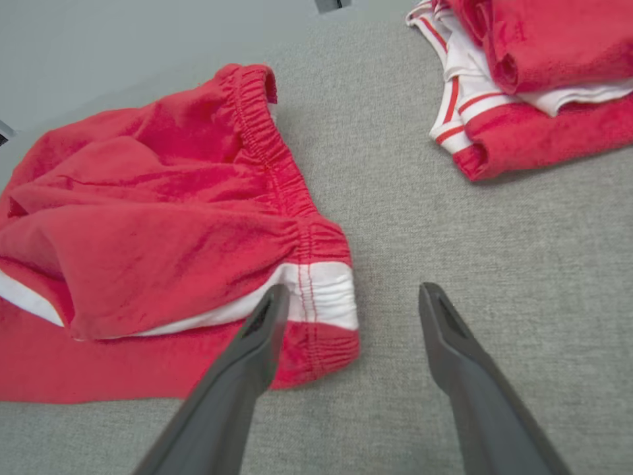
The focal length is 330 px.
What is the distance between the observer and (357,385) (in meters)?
0.12

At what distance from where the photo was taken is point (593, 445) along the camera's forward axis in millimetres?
81

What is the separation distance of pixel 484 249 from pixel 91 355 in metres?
0.19

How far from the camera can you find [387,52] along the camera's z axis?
0.23m

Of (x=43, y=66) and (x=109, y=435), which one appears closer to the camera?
(x=109, y=435)

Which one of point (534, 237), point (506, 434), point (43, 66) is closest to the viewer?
point (506, 434)

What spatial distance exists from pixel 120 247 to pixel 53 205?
0.252 ft

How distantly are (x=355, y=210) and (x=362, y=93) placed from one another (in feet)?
0.31

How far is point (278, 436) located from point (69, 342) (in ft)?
0.42

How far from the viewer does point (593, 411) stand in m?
0.09

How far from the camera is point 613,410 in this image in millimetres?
83

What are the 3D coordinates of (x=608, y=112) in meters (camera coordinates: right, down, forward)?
(0.118, -0.051, 0.121)

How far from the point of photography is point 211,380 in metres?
0.07

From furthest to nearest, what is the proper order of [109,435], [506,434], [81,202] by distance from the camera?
[81,202] > [109,435] > [506,434]

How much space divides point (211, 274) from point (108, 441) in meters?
0.10

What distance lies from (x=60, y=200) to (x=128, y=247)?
0.249 feet

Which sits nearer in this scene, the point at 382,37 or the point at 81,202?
the point at 81,202

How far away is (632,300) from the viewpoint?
3.75 inches

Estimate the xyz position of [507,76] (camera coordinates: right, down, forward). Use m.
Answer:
(0.085, -0.072, 0.142)

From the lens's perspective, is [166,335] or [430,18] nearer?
[166,335]

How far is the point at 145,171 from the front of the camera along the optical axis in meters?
0.19

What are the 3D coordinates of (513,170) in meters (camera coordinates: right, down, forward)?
(0.086, -0.029, 0.136)

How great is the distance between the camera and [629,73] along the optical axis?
0.12 meters
